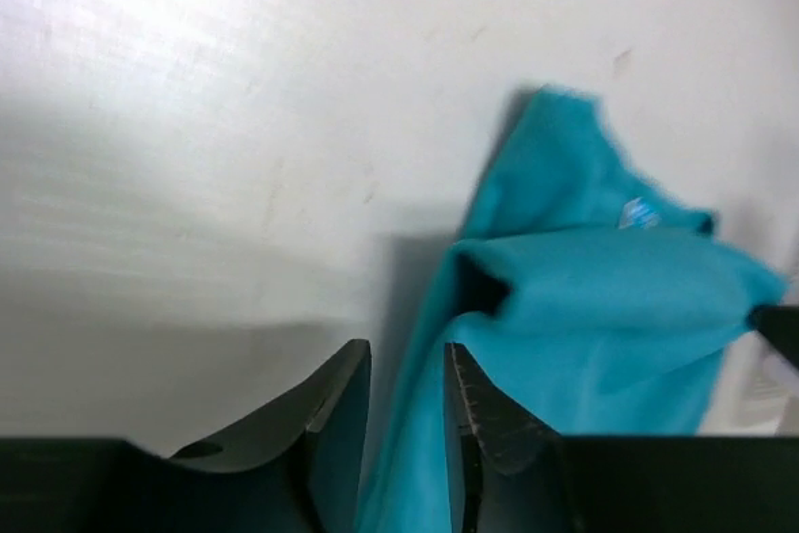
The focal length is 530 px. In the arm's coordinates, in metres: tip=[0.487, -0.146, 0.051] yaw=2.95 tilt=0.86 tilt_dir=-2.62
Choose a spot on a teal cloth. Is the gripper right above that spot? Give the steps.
Teal cloth: at (592, 292)
Going straight down, the gripper lands at: (334, 314)
Error right in the image ≈ 0.087 m
Error up in the image ≈ -0.002 m
Image right, in the arm's axes = (cos(yaw), sin(yaw)) = (cos(2.95), sin(2.95)) = (-0.982, 0.190)
Image up, in the arm's axes = (-sin(yaw), cos(yaw)) = (-0.190, -0.982)
Move = error right × image right + error up × image up = 0.087 × (-0.982, 0.190) + (-0.002) × (-0.190, -0.982) = (-0.085, 0.018) m
Target = tip + move = (0.487, -0.146) + (-0.085, 0.018) = (0.402, -0.128) m
Distance to move = √((-0.085)² + 0.018²) = 0.087 m
Lined up (within 0.02 m)? 0.087 ≥ 0.02, so no
